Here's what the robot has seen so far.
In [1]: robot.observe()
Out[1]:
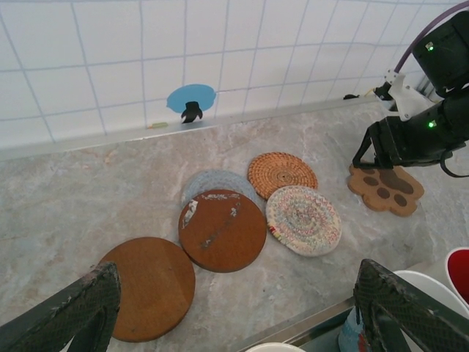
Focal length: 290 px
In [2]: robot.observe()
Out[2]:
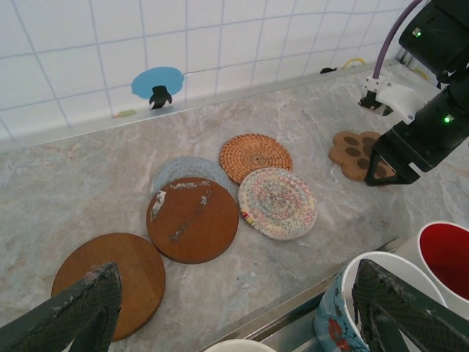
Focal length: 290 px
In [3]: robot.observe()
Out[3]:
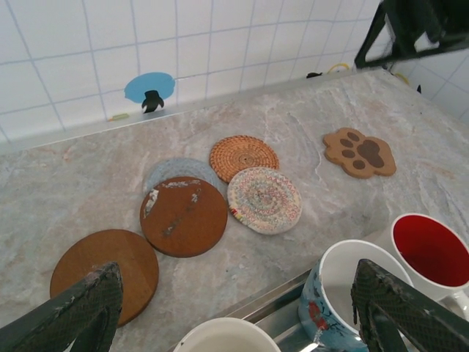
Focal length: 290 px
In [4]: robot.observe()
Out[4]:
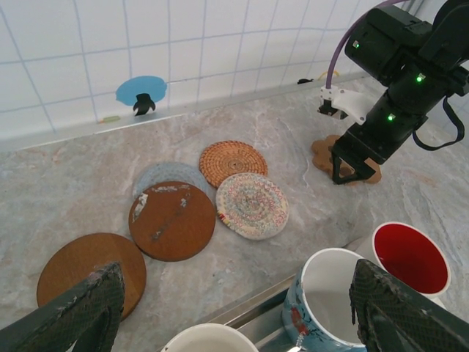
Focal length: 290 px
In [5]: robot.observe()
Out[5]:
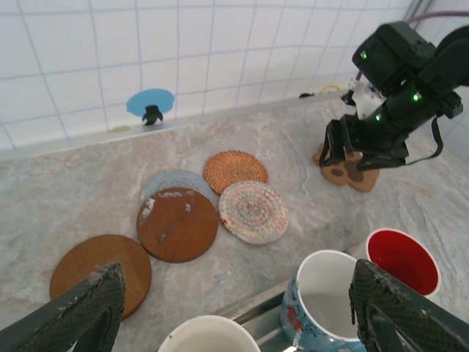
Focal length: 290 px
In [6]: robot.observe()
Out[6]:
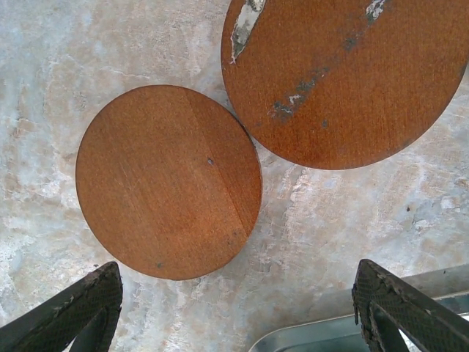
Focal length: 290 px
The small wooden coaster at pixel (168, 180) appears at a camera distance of 158 mm.
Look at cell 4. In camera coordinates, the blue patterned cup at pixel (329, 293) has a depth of 311 mm.
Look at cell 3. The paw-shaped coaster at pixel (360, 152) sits 487 mm from the camera.
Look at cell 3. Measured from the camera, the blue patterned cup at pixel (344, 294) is 321 mm away.
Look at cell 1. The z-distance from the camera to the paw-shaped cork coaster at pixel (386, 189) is 447 mm.
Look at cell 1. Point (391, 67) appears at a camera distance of 662 mm.
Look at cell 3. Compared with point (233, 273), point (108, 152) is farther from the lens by 100 mm.
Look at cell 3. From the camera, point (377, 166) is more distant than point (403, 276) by 227 mm.
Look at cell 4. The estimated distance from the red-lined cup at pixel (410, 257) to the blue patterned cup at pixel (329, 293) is 111 mm.
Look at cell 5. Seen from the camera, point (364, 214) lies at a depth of 466 mm.
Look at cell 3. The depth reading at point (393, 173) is 467 mm.
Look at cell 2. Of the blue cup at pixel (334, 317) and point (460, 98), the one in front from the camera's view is the blue cup at pixel (334, 317).
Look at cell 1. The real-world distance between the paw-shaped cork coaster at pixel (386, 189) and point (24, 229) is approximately 500 mm.
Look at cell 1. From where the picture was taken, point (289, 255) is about 357 mm away.
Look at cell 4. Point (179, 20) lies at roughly 448 mm from the camera.
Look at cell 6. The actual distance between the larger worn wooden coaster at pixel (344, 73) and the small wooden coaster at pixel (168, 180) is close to 103 mm.
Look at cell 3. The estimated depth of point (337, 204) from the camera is 417 mm.
